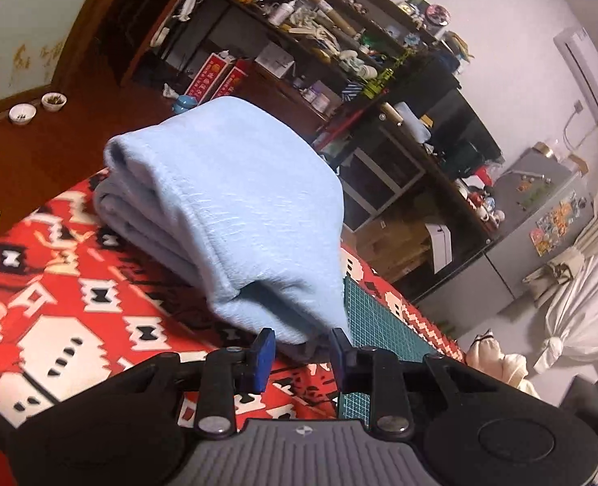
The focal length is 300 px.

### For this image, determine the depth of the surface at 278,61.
around 1.46 m

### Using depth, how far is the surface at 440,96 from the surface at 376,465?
around 1.71 m

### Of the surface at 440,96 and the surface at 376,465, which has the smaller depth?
the surface at 376,465

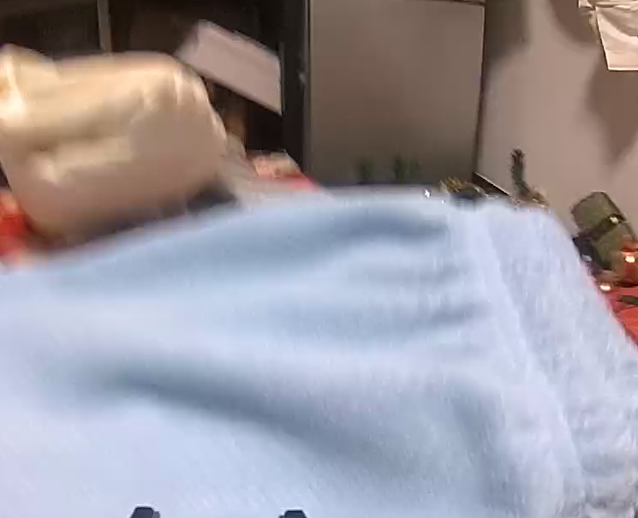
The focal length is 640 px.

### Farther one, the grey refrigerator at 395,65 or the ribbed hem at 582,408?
the grey refrigerator

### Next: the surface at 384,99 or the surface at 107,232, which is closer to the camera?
the surface at 107,232

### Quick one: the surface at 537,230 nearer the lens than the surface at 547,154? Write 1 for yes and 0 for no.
1

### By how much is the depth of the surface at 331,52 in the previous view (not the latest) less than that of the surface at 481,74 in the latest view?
0.48 m

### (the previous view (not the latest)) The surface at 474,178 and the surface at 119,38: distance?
around 2.36 m

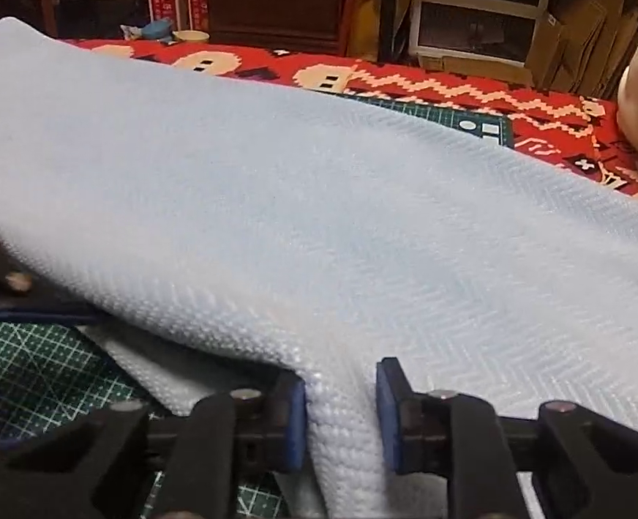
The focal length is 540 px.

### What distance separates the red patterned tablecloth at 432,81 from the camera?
around 0.47 m

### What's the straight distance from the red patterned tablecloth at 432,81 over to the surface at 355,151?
around 0.18 m

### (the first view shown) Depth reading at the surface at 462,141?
around 1.44 m

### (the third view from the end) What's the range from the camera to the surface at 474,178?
around 1.54 m

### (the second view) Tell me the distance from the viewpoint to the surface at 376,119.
around 1.69 m

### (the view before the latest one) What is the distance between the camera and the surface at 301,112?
around 1.63 m

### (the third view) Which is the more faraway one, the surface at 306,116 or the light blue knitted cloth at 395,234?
the surface at 306,116

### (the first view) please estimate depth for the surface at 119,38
around 1.37 m

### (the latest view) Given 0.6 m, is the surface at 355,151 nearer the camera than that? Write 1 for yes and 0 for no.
1

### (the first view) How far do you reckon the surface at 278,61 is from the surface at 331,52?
around 0.30 m

